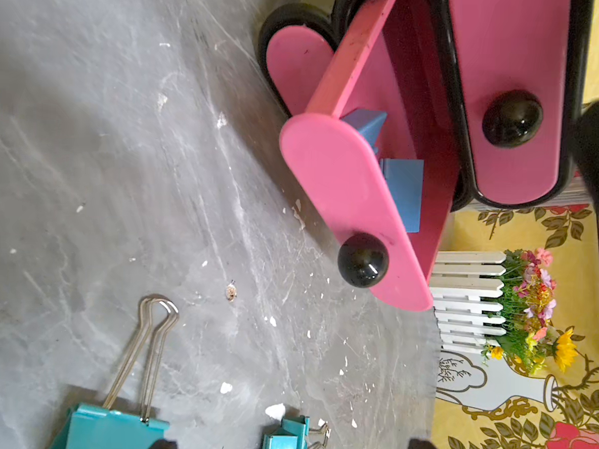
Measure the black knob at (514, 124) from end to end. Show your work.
True size ≈ 3.0 cm
Edge pixels: (500, 95), (524, 143)
Apparent size = √((524 - 500)² + (143 - 95)²) = 54 px
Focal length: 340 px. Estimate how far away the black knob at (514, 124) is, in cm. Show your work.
Depth = focal length · true size / apparent size = 340 · 3.0 / 54 = 18.9 cm
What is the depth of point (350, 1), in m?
0.191
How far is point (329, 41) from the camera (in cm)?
21.0
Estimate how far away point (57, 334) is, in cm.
14.4
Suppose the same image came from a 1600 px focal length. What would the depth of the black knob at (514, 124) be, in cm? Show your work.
Depth = focal length · true size / apparent size = 1600 · 3.0 / 54 = 88.9 cm
